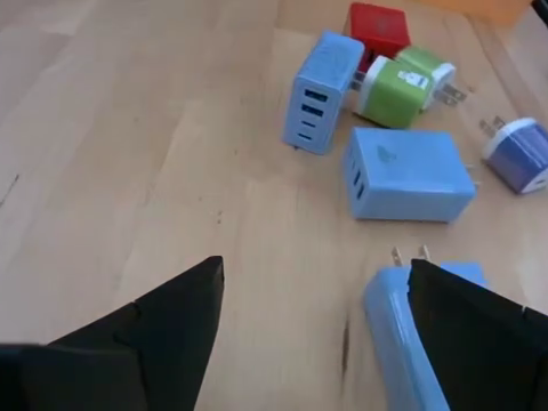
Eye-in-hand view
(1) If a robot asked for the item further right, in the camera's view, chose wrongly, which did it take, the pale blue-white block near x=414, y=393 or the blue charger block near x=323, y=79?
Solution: the blue charger block
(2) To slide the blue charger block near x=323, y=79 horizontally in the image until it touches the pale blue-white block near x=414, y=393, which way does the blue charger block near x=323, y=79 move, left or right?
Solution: right
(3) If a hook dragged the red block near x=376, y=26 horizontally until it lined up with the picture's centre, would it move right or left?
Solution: left
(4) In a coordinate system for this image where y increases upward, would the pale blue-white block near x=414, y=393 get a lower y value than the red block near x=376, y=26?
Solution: yes
